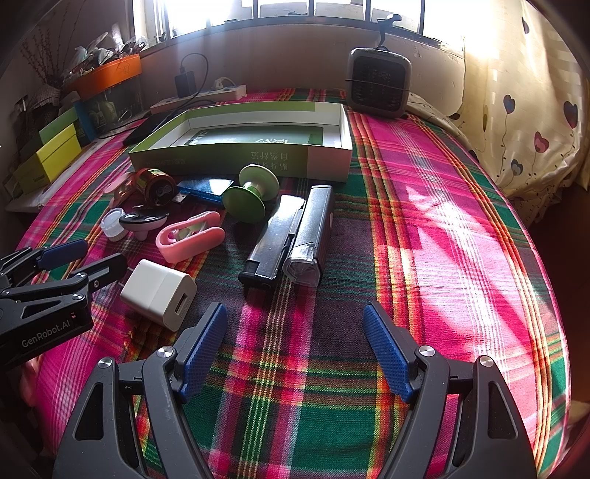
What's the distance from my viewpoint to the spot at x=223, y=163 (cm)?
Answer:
Around 19.6 centimeters.
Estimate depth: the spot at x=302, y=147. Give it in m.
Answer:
0.176 meters or so.
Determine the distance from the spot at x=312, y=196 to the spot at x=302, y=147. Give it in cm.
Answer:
They're about 5.6 centimeters apart.
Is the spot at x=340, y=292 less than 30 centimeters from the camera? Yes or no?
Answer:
Yes
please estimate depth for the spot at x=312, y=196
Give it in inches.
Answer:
I'd say 5.9 inches.
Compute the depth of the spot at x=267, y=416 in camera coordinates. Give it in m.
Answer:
About 0.085 meters from the camera.
